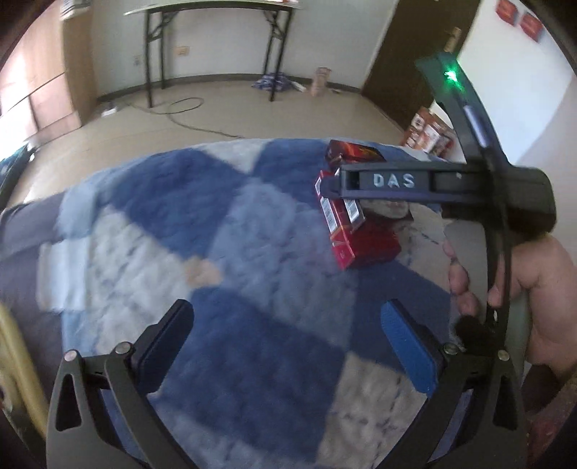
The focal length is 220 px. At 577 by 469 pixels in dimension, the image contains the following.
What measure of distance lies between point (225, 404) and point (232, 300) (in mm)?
80

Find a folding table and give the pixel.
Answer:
(216,5)

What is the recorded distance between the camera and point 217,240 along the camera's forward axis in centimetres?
17.7

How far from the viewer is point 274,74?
1.179 m

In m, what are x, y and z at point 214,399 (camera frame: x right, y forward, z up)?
(-0.049, 0.117, -0.114)

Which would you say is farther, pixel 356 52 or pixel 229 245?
pixel 356 52

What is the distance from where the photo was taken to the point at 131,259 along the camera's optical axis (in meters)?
0.150

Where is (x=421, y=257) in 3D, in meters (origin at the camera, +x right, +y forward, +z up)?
(0.152, 0.212, -0.025)

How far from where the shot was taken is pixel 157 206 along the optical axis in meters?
0.178

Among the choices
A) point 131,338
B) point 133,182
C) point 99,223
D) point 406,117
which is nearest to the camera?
point 131,338

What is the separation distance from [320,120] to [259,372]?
152.2cm

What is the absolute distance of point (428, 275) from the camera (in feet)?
0.666

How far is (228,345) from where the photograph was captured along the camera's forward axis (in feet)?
0.453

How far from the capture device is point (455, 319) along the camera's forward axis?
0.582 ft

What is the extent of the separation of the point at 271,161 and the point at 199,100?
56.02 inches

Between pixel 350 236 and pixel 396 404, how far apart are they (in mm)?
155

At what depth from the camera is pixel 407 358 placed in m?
0.073

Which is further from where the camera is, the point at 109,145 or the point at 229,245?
the point at 109,145

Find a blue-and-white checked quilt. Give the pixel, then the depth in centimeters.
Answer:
(230,231), 18.3 centimeters
